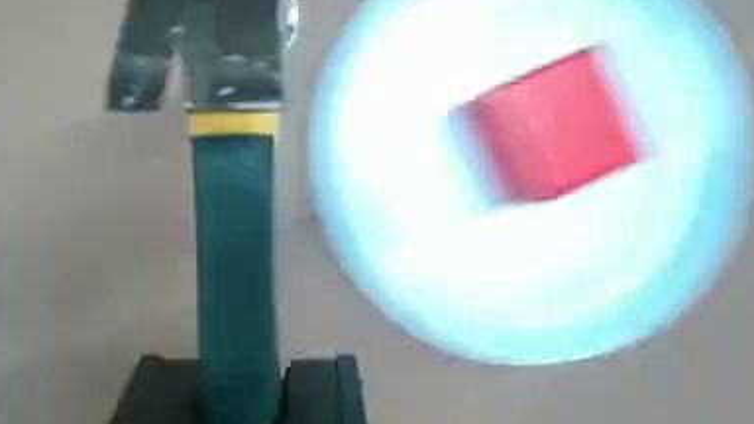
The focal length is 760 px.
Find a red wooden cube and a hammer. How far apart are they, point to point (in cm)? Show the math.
Red wooden cube: at (554, 122), depth: about 29.4 cm
Hammer: at (234, 226), depth: about 11.6 cm
Gap across the image: about 11.2 cm
Depth gap = 29.4 - 11.6 = 17.8 cm
Distance = sqrt(gap across the image^2 + depth gap^2) = sqrt(11.2^2 + 17.8^2) = 21.0 cm
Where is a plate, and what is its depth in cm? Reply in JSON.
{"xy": [395, 250], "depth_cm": 32.3}
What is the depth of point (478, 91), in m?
0.34
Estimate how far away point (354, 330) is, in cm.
32.8
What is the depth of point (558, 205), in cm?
33.7
